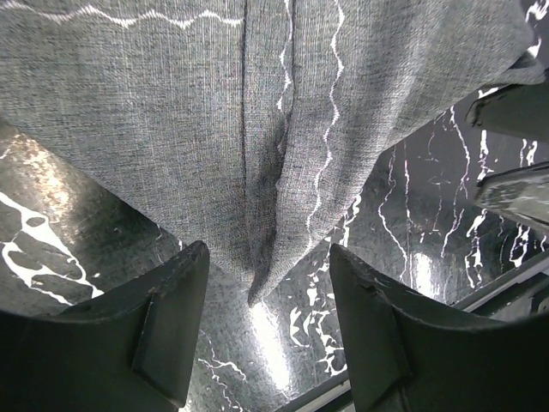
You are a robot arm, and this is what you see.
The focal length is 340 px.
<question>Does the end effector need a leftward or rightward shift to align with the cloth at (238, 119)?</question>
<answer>Left</answer>
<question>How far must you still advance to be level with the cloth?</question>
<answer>~2.3 in</answer>
